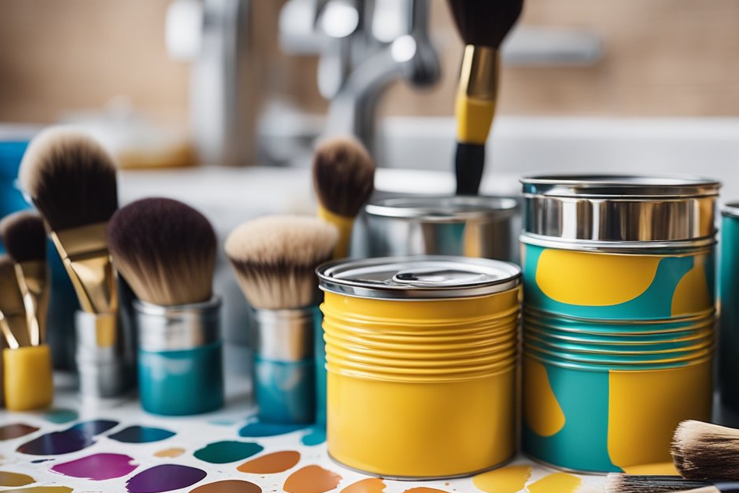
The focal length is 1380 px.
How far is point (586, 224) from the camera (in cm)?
59.2
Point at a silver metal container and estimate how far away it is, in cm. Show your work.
Location: (439, 227)
Edge pixels: (354, 228), (518, 225)
Span in pixels = sqrt((518 - 354)**2 + (228 - 225)**2) = 164 px
Physical span ~ 8.0 cm
Depth = focal length * physical span / span in pixels = 1380 * 8.0 / 164 = 67.3 cm
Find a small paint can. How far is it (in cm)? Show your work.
Location: (614, 318)
Edge pixels: (600, 472), (629, 175)
Span in pixels = sqrt((629 - 600)**2 + (472 - 175)**2) = 298 px
Physical span ~ 12.9 cm
Depth = focal length * physical span / span in pixels = 1380 * 12.9 / 298 = 59.7 cm
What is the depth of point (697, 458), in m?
0.56
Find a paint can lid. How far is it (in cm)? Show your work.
Location: (419, 277)
Edge pixels: (319, 277), (520, 277)
Span in pixels = 520 - 319 = 201 px
Physical span ~ 9.1 cm
Depth = focal length * physical span / span in pixels = 1380 * 9.1 / 201 = 62.5 cm
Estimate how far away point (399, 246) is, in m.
0.67
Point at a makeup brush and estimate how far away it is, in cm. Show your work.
Location: (171, 303)
Edge pixels: (155, 198), (191, 413)
Span in pixels = sqrt((191 - 155)**2 + (413 - 198)**2) = 218 px
Physical span ~ 10.6 cm
Depth = focal length * physical span / span in pixels = 1380 * 10.6 / 218 = 67.1 cm
